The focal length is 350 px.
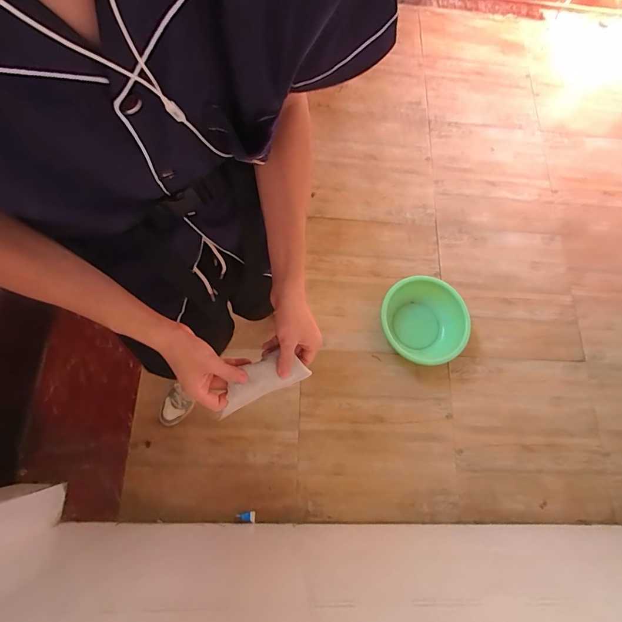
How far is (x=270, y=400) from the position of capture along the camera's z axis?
128.7 cm

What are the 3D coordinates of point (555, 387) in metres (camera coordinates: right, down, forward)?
(0.933, 0.291, 1.347)

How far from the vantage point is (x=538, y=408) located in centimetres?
132.3

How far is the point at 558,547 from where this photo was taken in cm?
116.2

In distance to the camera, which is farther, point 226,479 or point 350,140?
point 350,140

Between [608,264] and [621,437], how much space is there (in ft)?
2.445

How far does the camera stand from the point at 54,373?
3.970 ft

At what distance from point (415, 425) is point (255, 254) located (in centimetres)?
104.2

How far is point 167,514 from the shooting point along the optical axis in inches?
44.88

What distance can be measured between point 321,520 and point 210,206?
3.698 ft

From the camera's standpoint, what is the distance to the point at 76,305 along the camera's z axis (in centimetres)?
38.8

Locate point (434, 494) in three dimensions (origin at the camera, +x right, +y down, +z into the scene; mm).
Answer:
(432, 645, 1237)

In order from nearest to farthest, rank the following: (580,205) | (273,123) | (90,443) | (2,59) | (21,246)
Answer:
(2,59), (273,123), (21,246), (90,443), (580,205)

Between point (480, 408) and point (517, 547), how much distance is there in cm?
44.7

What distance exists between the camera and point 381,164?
1588 mm

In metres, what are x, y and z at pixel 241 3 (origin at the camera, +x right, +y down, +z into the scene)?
(-0.041, -0.180, 0.206)

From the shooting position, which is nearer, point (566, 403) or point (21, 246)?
point (21, 246)

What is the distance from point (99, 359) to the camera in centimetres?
124.4

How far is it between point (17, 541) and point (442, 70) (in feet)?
7.906

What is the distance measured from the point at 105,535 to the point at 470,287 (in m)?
1.578

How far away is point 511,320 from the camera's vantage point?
1.436 meters

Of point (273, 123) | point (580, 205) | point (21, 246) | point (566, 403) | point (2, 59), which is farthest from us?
point (580, 205)
